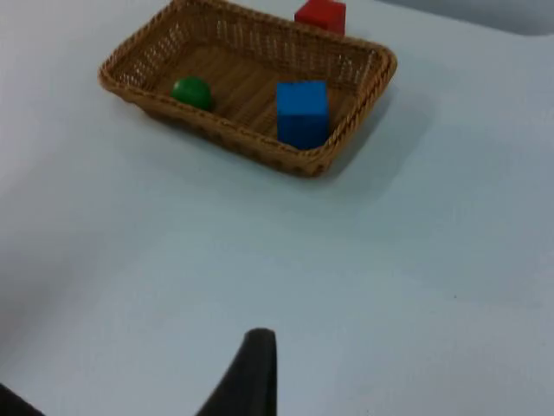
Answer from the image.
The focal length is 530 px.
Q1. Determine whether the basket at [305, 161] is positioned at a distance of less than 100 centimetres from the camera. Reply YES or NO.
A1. YES

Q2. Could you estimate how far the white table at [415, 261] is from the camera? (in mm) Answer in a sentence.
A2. The z-distance from the camera to the white table at [415, 261] is 465 millimetres.

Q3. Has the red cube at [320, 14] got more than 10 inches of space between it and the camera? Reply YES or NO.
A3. YES

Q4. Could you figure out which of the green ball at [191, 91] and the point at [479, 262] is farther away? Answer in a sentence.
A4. For the green ball at [191, 91] versus the point at [479, 262], the deeper object is the green ball at [191, 91].

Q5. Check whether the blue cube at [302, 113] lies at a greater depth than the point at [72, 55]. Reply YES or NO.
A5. NO

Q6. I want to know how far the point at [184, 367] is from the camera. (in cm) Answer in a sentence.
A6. The depth of the point at [184, 367] is 41.2 centimetres.

